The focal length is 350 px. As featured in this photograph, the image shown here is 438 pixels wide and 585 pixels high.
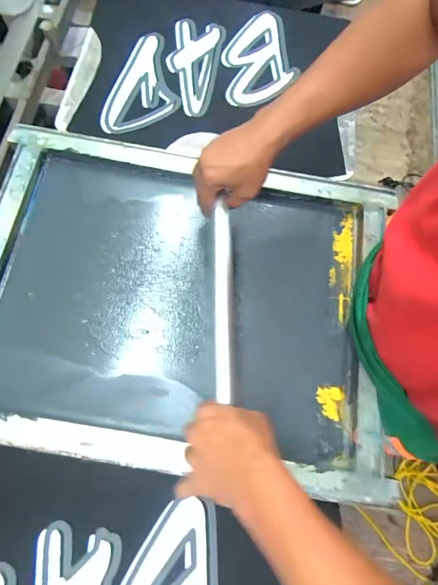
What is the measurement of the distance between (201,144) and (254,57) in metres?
0.252

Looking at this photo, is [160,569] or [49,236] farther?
[49,236]

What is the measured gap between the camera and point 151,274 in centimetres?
55.6

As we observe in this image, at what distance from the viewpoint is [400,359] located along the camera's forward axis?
13.89 inches

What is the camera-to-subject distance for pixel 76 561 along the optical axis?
46.6 centimetres

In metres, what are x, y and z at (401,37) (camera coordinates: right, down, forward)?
(0.188, -0.264, 0.341)

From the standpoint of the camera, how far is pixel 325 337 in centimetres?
56.5

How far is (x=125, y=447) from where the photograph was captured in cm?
47.8

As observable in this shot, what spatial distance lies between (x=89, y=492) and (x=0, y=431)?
14.6cm

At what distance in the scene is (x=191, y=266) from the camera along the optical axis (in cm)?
56.4

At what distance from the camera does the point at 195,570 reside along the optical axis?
1.579 ft

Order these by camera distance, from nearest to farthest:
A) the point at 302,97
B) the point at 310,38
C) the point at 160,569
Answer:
the point at 302,97 → the point at 160,569 → the point at 310,38

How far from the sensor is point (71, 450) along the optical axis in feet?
1.548

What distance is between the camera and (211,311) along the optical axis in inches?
21.61

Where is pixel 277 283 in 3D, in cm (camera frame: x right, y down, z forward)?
(9.6, -1.8, 57.6)

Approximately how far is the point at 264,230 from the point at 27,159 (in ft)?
1.361

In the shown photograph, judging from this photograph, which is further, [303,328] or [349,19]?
[349,19]

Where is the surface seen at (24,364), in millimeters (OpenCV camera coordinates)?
(-285, 102, 510)

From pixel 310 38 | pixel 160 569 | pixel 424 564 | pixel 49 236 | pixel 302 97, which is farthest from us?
pixel 424 564

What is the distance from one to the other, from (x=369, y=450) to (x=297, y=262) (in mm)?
289

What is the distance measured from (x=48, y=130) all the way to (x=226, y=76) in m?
0.360

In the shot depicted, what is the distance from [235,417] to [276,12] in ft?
2.673
